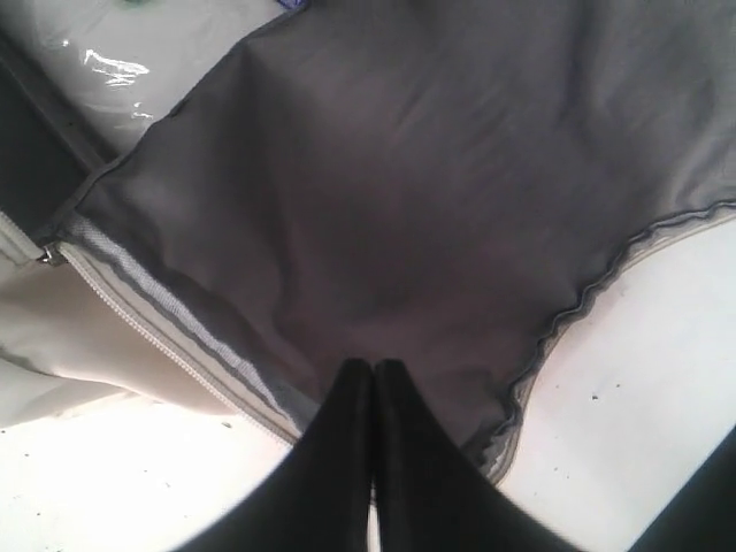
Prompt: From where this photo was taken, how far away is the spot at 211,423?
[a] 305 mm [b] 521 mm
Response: a

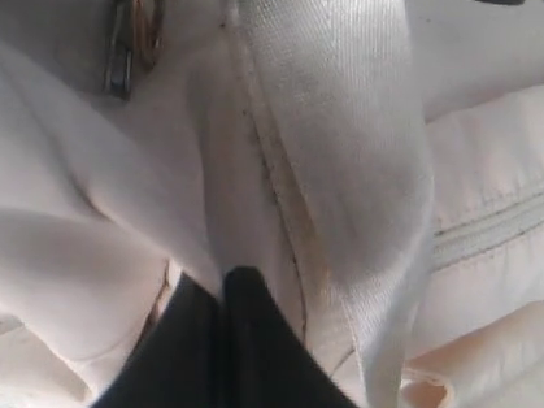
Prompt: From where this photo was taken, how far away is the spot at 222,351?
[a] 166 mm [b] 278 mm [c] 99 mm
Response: c

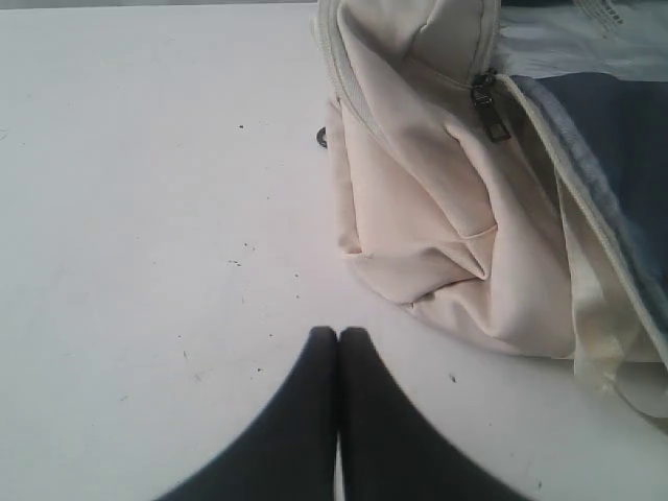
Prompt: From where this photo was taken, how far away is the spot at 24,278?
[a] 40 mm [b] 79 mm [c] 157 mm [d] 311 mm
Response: d

